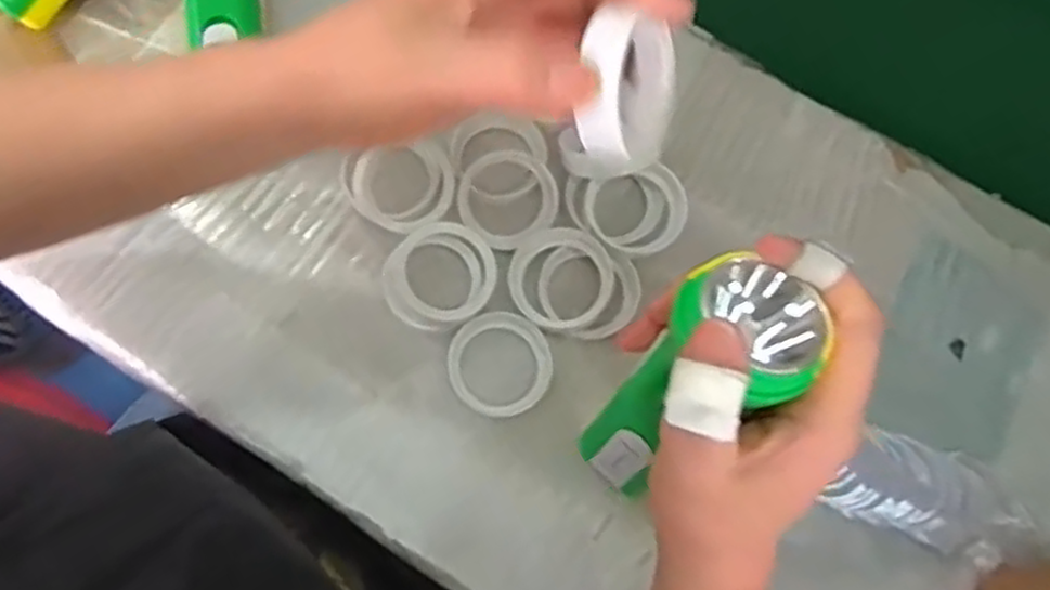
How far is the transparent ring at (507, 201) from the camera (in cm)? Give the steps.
Endpoints: (507, 149), (507, 252)
Actual size ≈ 5.5 cm
Size in the image = 252 − 149 = 103 px
Focal length ≈ 780 px
Depth = focal length × actual size ÷ size in the image = 780 × 5.5 ÷ 103 = 41.7 cm
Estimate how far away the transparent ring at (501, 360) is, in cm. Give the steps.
Endpoints: (500, 310), (500, 419)
Actual size ≈ 5.7 cm
Size in the image = 419 − 310 = 109 px
Depth = focal length × actual size ÷ size in the image = 780 × 5.7 ÷ 109 = 40.8 cm
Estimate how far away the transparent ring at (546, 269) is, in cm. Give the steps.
Endpoints: (506, 280), (615, 280)
Actual size ≈ 5.7 cm
Size in the image = 615 − 506 = 109 px
Depth = focal length × actual size ÷ size in the image = 780 × 5.7 ÷ 109 = 40.8 cm
